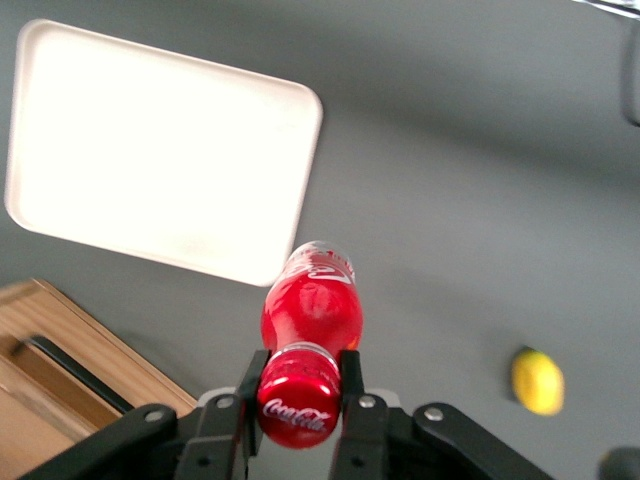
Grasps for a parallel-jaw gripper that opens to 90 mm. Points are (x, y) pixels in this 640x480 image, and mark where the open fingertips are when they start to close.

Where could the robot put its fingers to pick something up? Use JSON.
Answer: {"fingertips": [[506, 379], [562, 382]]}

